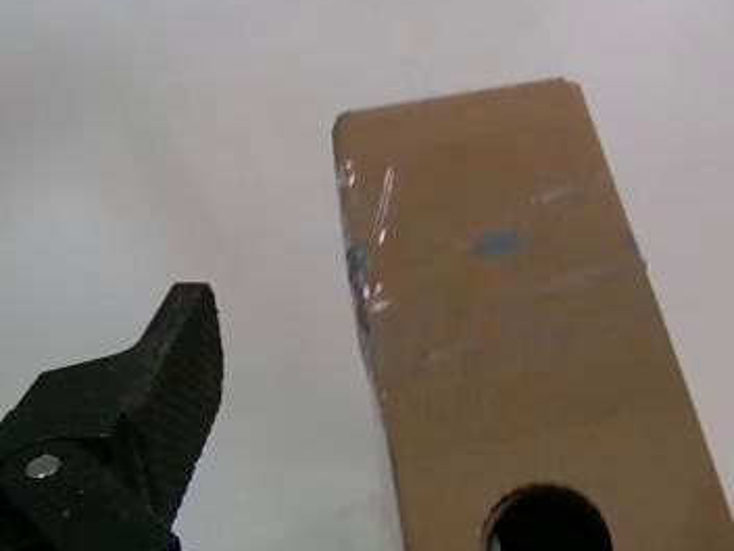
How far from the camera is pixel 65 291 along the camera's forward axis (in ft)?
1.433

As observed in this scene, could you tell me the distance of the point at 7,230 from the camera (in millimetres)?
457

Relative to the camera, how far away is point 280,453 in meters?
0.386

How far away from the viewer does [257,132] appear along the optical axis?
46.6cm

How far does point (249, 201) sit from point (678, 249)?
0.669ft

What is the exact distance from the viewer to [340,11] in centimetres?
49.8

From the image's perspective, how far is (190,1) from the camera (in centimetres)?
51.5

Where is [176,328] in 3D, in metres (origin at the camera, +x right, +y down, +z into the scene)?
(-0.027, 0.008, 0.134)

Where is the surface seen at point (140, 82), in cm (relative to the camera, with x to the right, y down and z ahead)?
(-11.8, -10.2, 49.2)

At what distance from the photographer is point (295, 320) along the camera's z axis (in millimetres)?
413

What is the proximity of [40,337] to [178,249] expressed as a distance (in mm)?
72

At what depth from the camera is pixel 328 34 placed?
0.490m

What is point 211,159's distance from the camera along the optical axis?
46.1 cm

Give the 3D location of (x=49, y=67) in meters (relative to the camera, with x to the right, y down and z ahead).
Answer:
(-0.169, -0.112, 0.504)

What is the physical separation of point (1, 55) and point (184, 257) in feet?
0.579
